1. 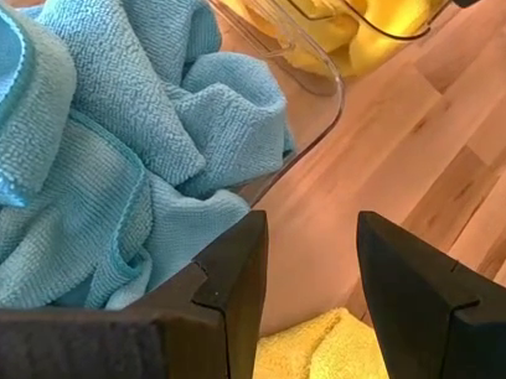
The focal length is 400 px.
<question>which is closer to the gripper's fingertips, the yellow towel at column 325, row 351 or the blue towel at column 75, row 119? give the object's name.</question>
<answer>the blue towel</answer>
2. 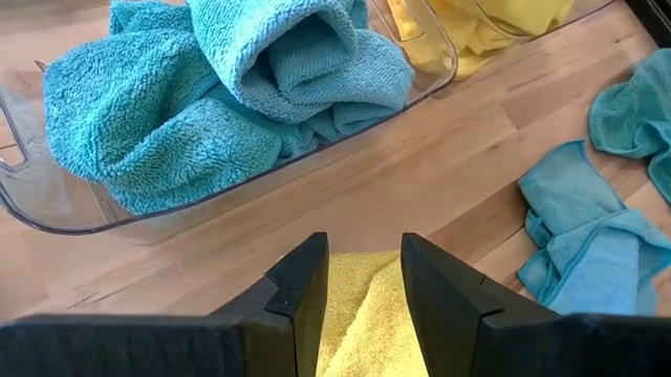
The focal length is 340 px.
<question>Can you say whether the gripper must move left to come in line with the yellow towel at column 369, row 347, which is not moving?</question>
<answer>no</answer>
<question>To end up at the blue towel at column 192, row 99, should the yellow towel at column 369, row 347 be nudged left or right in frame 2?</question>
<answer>left</answer>
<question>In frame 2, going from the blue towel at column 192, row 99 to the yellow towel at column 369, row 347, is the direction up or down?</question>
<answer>down</answer>
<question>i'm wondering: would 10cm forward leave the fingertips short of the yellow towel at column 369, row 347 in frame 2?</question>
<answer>no</answer>
